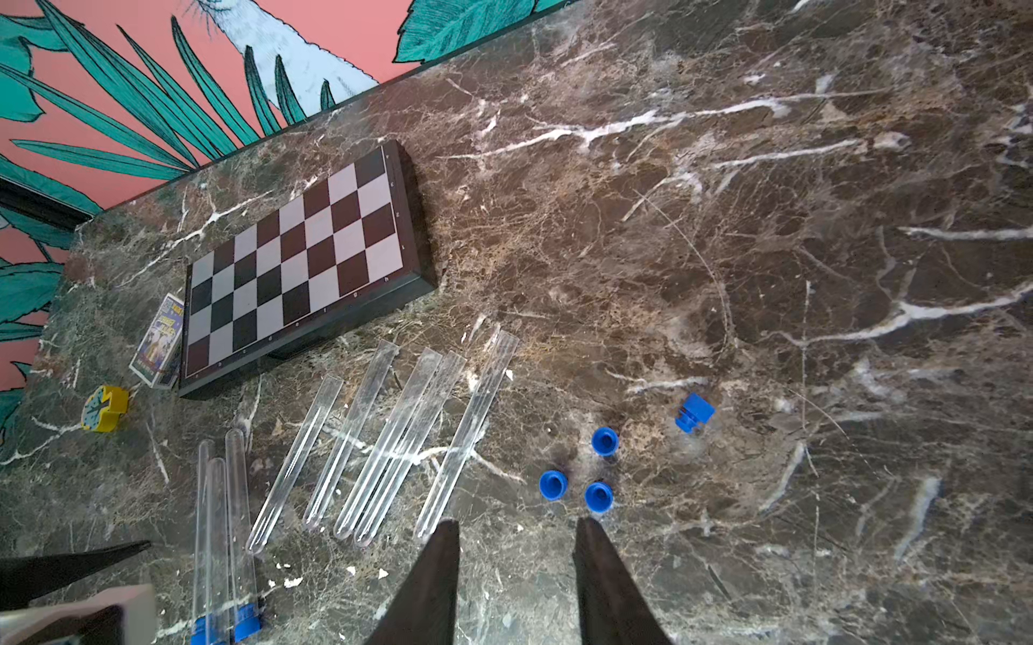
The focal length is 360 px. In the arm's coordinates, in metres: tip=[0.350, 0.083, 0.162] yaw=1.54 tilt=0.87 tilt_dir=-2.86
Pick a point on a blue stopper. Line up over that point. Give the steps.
Blue stopper: at (554, 480)
Where the gripper would land: (594, 500)
Offset right in the image ≈ -0.022 m
Offset up in the image ≈ 0.011 m
Image right, in the arm's axes = (cos(yaw), sin(yaw)) = (cos(1.54), sin(1.54)) = (0.031, 1.000)
Image up, in the arm's axes = (-sin(yaw), cos(yaw)) = (-1.000, 0.031)
Move = offset right × image right + offset up × image up = -0.022 × (0.031, 1.000) + 0.011 × (-1.000, 0.031) = (-0.012, -0.022) m
New position = tip + move = (0.350, 0.083) + (-0.012, -0.022) = (0.338, 0.061) m
Distance to move = √((-0.012)² + (-0.022)²) = 0.025 m
Already lined up (within 0.02 m)? 0.025 ≥ 0.02, so no
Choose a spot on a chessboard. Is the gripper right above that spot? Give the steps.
Chessboard: at (331, 263)
Where the gripper would land: (594, 500)
Offset right in the image ≈ -0.215 m
Offset up in the image ≈ 0.177 m
Image right, in the arm's axes = (cos(yaw), sin(yaw)) = (cos(1.54), sin(1.54)) = (0.031, 1.000)
Image up, in the arm's axes = (-sin(yaw), cos(yaw)) = (-1.000, 0.031)
Move = offset right × image right + offset up × image up = -0.215 × (0.031, 1.000) + 0.177 × (-1.000, 0.031) = (-0.184, -0.210) m
New position = tip + move = (0.350, 0.083) + (-0.184, -0.210) = (0.166, -0.127) m
Distance to move = √((-0.184)² + (-0.210)²) = 0.279 m
Lined up (within 0.02 m)? 0.279 ≥ 0.02, so no
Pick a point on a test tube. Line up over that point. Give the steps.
Test tube: at (328, 393)
Where the gripper would land: (594, 500)
Offset right in the image ≈ -0.229 m
Offset up in the image ≈ 0.076 m
Image right, in the arm's axes = (cos(yaw), sin(yaw)) = (cos(1.54), sin(1.54)) = (0.031, 1.000)
Image up, in the arm's axes = (-sin(yaw), cos(yaw)) = (-1.000, 0.031)
Move = offset right × image right + offset up × image up = -0.229 × (0.031, 1.000) + 0.076 × (-1.000, 0.031) = (-0.083, -0.227) m
New position = tip + move = (0.350, 0.083) + (-0.083, -0.227) = (0.267, -0.144) m
Distance to move = √((-0.083)² + (-0.227)²) = 0.242 m
Already lined up (within 0.02 m)? 0.242 ≥ 0.02, so no
